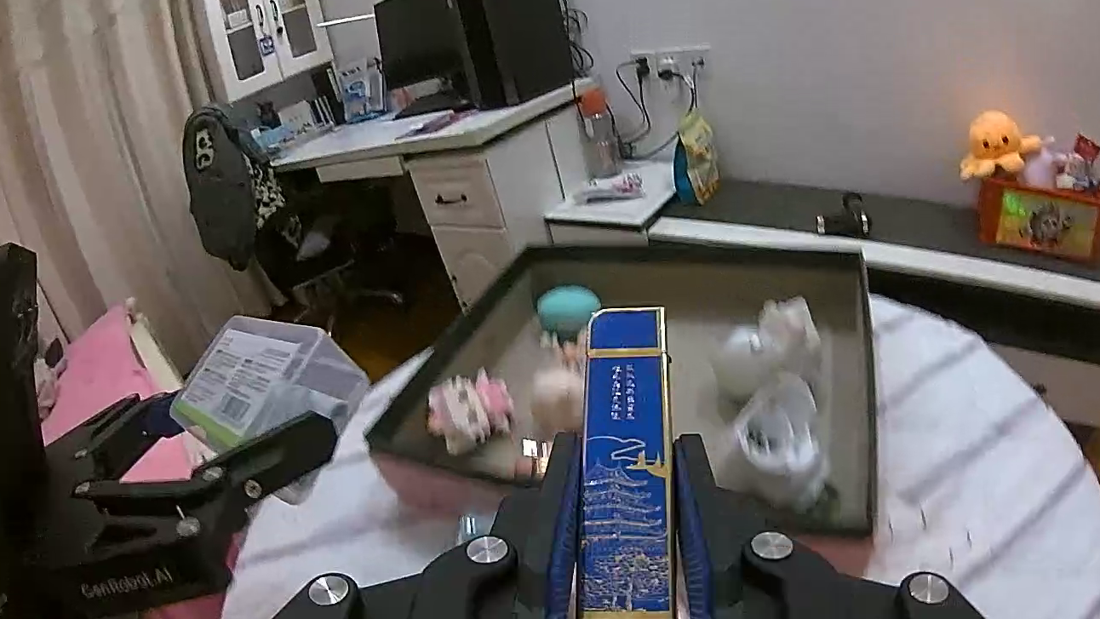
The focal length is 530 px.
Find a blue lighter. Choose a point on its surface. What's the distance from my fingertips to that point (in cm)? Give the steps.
Where the fingertips would meet: pixel (627, 465), depth: about 12.9 cm
Blue lighter: pixel (627, 469), depth: about 10.1 cm
Forward = object depth - fingertip depth = 10.1 - 12.9 = -2.8 cm
Right of the fingertips: about 0.0 cm
Down from the fingertips: about -0.7 cm
Straight-line distance = sqrt(forward^2 + right^2 + down^2) = sqrt((-2.8)^2 + 0.0^2 + (-0.7)^2) = 2.9 cm
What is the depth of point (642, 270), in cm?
41.6
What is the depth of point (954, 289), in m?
0.916
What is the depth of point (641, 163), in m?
1.516
